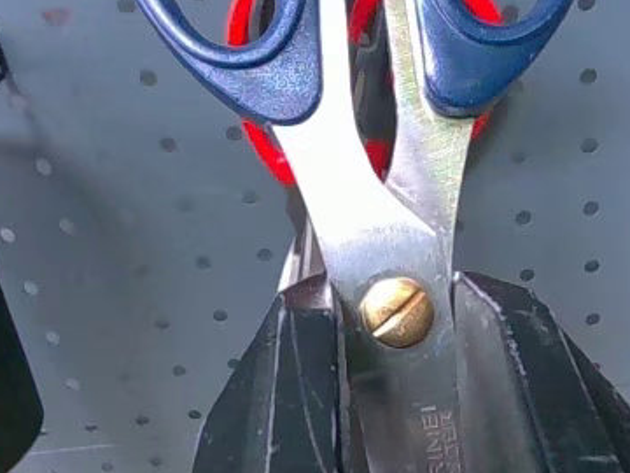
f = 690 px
Prompt: Tell me how far into the scene the spot at pixel (x=478, y=354) sits, measured from the camera. Use cm. Tell me briefly.
Response: Approximately 8.8 centimeters.

Prompt: Which sits closer to the camera, the spot at pixel (x=373, y=330) or the spot at pixel (x=83, y=153), in this frame? Tell me briefly.
Response: The closer one is the spot at pixel (x=373, y=330).

Prompt: Is the spot at pixel (x=210, y=417) or is the spot at pixel (x=242, y=256) the farther one from the camera? Tell me briefly.
Response: My answer is the spot at pixel (x=242, y=256).

Prompt: depth check: the spot at pixel (x=4, y=237) vs the spot at pixel (x=443, y=303), which is farther
Tell me briefly.
Response: The spot at pixel (x=4, y=237) is the farther one.

Prompt: How far apart, point to point, are the spot at pixel (x=4, y=237) and the spot at pixel (x=443, y=303)? Use cm. Tell me briefly.
Response: approx 21.6 centimeters

Prompt: Any idea how far the spot at pixel (x=373, y=330) is from the spot at pixel (x=210, y=417)? Use cm. Tell me briefly.
Response: Straight line: 3.2 centimeters.

